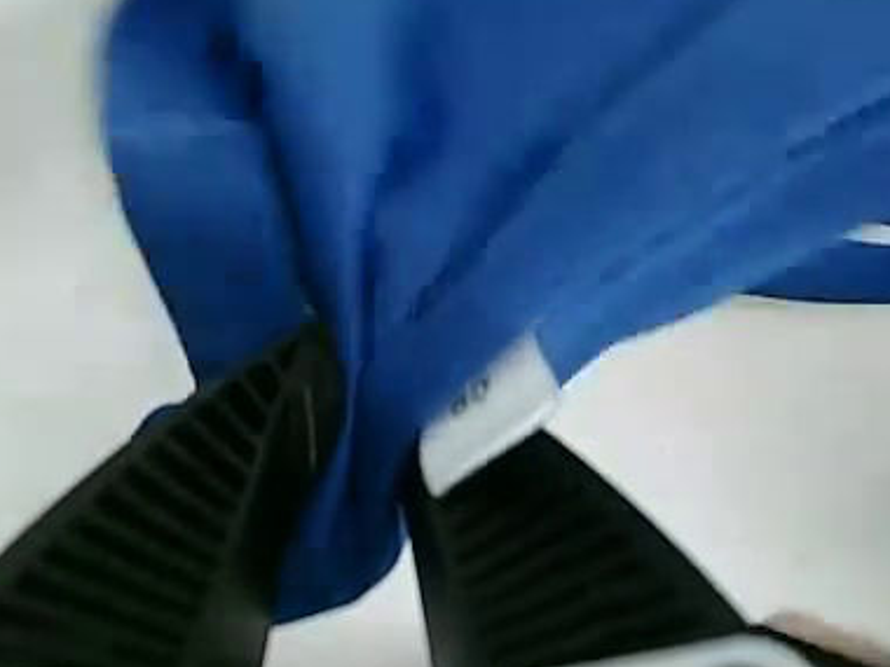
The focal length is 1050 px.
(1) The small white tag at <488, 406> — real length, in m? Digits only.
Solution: 0.018
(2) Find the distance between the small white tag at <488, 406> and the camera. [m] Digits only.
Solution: 0.108
